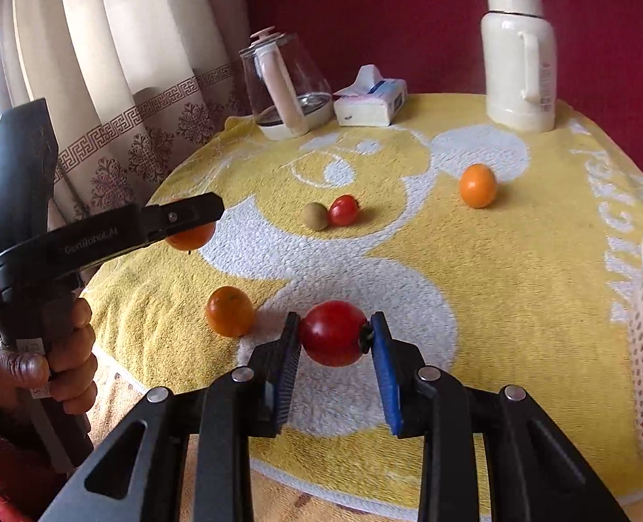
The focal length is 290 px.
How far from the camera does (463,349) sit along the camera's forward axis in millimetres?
159

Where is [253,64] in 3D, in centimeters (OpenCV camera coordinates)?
(-12.2, -33.7, 40.0)

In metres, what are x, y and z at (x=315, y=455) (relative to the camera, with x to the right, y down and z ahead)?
(-0.004, 0.111, 0.136)

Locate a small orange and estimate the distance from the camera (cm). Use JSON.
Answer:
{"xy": [477, 185], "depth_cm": 22.2}

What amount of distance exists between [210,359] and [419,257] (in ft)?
0.601

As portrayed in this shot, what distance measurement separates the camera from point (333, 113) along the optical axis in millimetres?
495

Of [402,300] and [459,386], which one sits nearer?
[459,386]

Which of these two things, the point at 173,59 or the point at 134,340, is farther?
the point at 173,59

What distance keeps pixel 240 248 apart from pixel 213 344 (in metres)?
0.114

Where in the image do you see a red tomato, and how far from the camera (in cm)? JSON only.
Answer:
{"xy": [334, 333], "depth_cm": 11.4}

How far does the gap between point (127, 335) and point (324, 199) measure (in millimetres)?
261

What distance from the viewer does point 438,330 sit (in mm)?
173

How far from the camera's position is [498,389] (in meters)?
0.133

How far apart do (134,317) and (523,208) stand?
0.408 m

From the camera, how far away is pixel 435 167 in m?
0.299

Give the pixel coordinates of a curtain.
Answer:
[104,61]

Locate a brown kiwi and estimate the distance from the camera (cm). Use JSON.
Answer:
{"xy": [314, 216], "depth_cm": 26.5}

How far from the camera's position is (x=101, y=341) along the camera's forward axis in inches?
9.51

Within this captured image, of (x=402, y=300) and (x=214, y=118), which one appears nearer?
(x=402, y=300)

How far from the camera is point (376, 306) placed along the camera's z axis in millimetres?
201

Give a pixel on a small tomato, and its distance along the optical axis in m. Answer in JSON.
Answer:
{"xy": [344, 210], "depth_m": 0.258}

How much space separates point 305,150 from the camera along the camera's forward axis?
40.5cm
